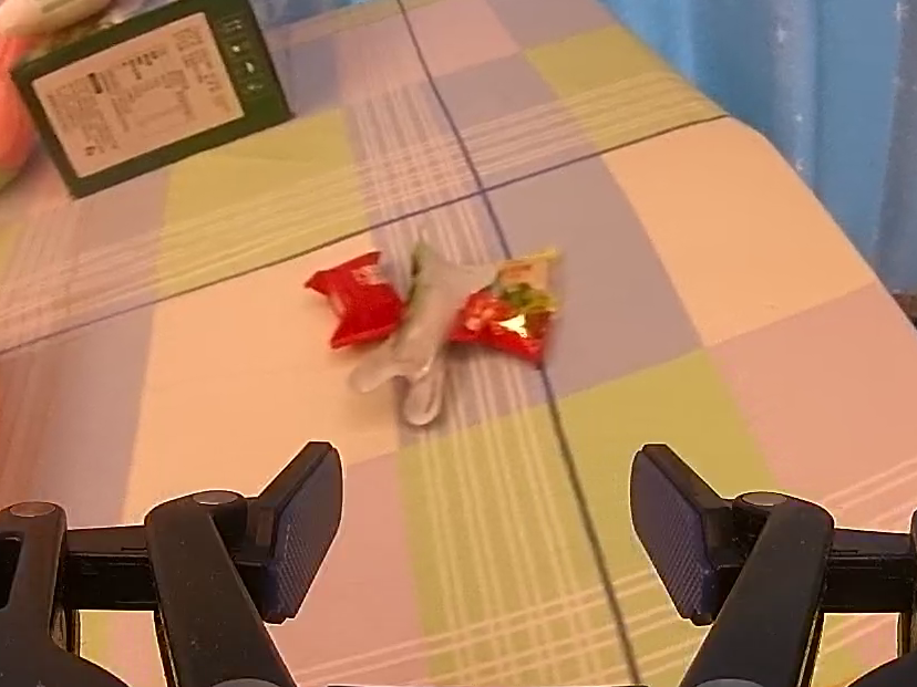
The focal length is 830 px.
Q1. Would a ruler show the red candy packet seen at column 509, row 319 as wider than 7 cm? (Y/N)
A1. N

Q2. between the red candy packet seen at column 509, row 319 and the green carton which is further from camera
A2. green carton

